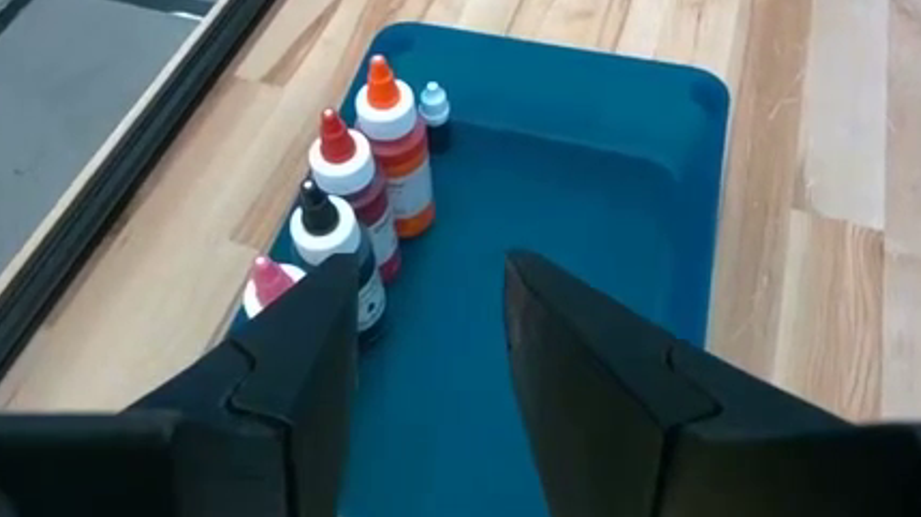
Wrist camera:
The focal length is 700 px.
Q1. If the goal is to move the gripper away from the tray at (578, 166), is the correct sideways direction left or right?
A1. left

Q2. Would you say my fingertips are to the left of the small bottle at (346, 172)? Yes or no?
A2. No.

